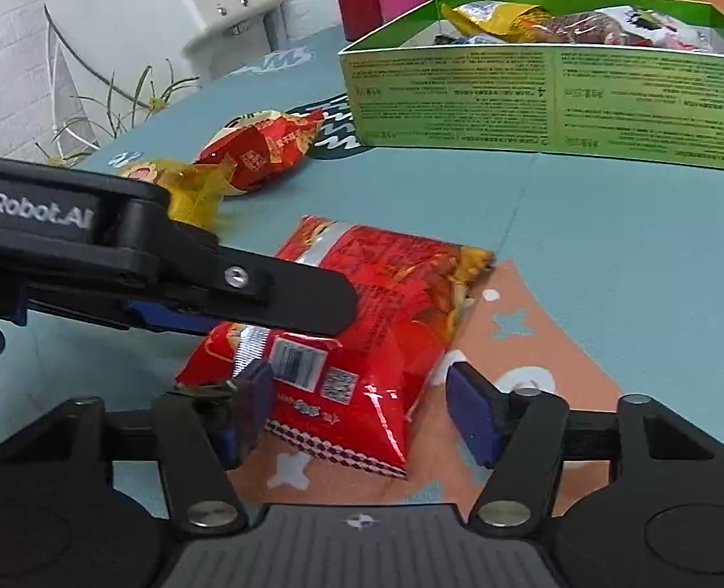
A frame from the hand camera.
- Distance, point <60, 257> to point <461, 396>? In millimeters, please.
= 96
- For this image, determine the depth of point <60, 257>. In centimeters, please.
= 7.6
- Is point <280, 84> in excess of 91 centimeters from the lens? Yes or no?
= No
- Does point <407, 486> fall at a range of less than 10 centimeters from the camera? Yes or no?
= No
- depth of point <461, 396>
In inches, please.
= 4.8
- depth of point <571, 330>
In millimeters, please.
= 175
